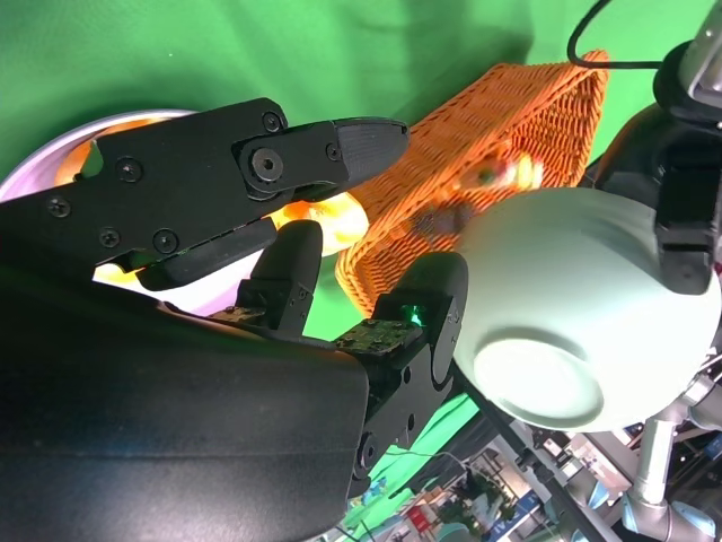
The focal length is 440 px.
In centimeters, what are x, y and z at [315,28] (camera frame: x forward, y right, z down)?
(28.6, -3.5, -15.9)

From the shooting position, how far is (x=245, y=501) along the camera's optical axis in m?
0.063

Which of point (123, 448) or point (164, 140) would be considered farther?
point (164, 140)

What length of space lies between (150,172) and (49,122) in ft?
0.725

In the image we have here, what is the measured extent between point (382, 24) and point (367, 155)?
26.1cm

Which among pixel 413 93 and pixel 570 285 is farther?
pixel 413 93

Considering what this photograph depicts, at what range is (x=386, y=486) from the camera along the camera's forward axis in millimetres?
1049

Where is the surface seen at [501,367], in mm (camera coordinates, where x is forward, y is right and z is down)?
(315, 96, 70)

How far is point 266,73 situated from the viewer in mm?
287

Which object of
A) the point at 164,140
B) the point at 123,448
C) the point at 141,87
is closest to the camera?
the point at 123,448

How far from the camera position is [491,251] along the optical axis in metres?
0.318

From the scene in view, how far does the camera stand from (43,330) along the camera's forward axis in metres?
0.050

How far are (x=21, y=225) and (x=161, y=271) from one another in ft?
0.076

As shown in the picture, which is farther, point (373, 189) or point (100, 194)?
point (373, 189)

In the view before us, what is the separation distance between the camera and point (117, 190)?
2.66 inches

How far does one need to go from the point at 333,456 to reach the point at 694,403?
119.4 centimetres

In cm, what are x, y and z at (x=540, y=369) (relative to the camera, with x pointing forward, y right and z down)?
(30.3, 12.0, 6.9)

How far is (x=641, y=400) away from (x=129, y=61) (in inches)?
14.95

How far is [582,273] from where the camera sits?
280mm

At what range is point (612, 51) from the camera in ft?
1.663

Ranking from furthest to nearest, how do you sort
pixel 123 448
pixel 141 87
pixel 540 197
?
pixel 540 197 > pixel 141 87 > pixel 123 448

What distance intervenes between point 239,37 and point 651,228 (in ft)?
0.937

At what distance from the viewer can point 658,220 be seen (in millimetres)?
250
